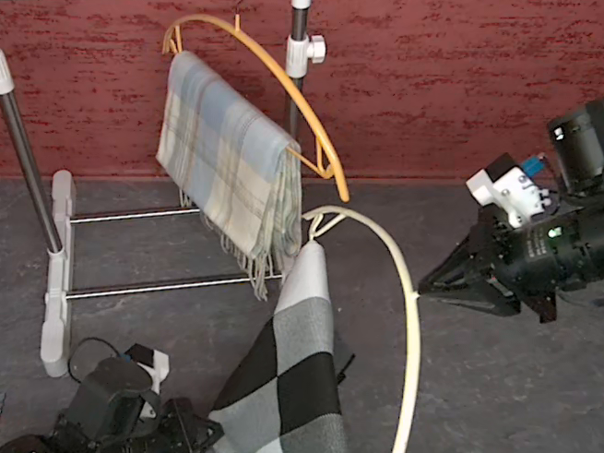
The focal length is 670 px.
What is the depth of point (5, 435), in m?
0.92
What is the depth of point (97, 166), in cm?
124.5
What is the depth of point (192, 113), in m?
0.93
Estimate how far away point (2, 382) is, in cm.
97.5
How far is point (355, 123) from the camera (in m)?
1.18
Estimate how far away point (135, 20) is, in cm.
101.5
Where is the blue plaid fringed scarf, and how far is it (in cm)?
(222, 156), 92.0 cm
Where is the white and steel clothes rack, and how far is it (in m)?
(51, 204), 1.153 m
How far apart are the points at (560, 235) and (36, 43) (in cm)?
84.2
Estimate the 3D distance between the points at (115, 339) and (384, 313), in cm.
42.4
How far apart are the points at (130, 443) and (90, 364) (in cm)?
34.7
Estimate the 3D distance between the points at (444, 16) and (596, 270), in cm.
62.8
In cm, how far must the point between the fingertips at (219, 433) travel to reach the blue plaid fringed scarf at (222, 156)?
36.8
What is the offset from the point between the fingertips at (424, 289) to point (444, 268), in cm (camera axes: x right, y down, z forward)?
1.3, -2.0, -2.0
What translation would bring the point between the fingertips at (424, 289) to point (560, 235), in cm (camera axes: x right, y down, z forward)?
7.1, -4.9, -11.5
